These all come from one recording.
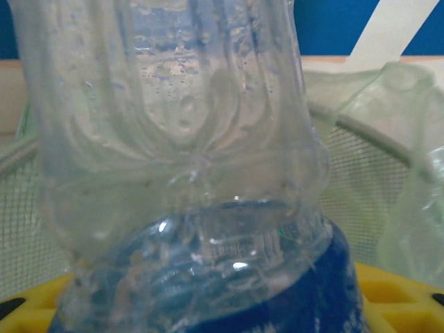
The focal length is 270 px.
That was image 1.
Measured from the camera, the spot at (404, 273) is 183 mm away.
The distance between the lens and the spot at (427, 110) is 174 mm.
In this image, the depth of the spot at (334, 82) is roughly 213 mm.
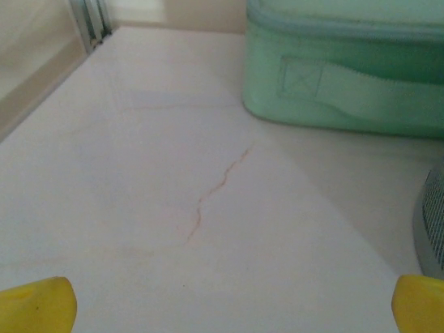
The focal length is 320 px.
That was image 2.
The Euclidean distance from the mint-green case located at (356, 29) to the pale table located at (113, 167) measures 197 mm.
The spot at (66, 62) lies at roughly 422 mm from the camera.
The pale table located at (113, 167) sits 244 mm from the camera.
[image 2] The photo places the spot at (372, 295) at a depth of 168 mm.
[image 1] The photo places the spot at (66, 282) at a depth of 71 mm.
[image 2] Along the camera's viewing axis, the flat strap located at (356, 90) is 227 mm out.
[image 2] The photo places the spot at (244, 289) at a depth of 173 mm.
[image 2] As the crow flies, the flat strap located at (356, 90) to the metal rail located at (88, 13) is 385 mm.
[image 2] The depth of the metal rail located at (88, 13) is 442 mm.
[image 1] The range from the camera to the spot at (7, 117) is 458 mm.
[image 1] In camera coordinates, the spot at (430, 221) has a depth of 168 mm.
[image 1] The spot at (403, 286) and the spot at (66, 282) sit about 86 mm from each other.
